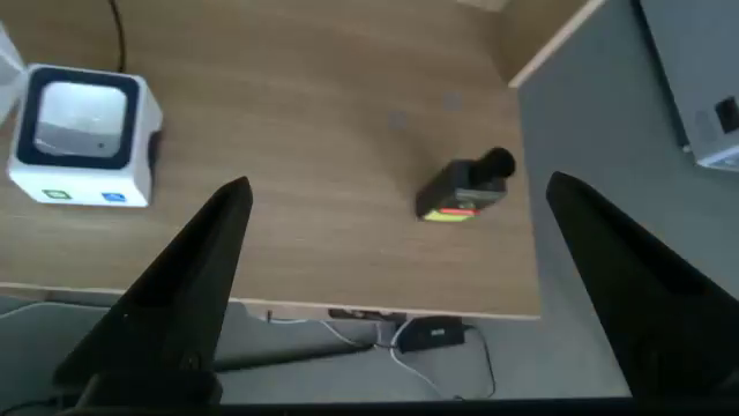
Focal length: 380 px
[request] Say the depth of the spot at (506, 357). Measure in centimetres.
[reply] 122.2 cm
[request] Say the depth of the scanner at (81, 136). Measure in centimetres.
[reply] 32.7 cm
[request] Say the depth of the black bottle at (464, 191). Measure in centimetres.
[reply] 36.2 cm
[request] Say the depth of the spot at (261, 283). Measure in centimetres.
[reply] 38.5 cm
